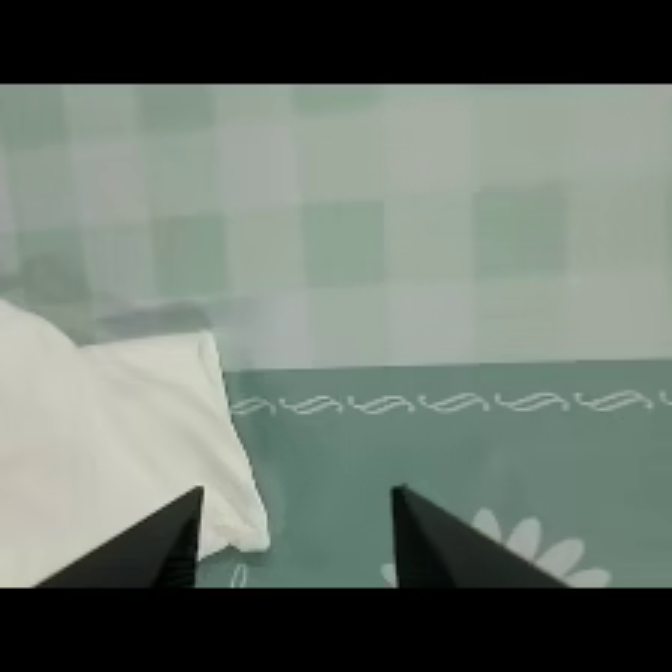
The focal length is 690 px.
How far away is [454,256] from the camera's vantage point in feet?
1.059

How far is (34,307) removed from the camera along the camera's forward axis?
15.23 inches

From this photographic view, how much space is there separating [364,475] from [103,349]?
0.522 feet

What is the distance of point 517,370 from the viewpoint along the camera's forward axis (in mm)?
328

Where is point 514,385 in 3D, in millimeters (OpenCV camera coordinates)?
(107, 6, 330)

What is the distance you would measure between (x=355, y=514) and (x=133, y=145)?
224mm

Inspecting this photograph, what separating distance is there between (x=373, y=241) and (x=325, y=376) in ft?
0.237

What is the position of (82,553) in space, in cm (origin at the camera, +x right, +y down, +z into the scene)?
(-12.3, 10.6, 40.6)

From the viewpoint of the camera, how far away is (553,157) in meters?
0.303

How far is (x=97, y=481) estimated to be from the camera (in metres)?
0.395

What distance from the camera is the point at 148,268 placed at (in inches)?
14.32

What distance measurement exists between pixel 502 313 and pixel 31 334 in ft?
0.844

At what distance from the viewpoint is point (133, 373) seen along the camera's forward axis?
381 millimetres

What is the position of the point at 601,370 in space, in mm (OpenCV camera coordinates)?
(143, -1, 319)

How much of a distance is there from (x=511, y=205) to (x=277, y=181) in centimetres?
11.0

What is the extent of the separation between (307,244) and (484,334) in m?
0.096

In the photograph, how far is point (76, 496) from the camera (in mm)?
400

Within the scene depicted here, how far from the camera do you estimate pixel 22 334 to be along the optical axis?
1.295 feet
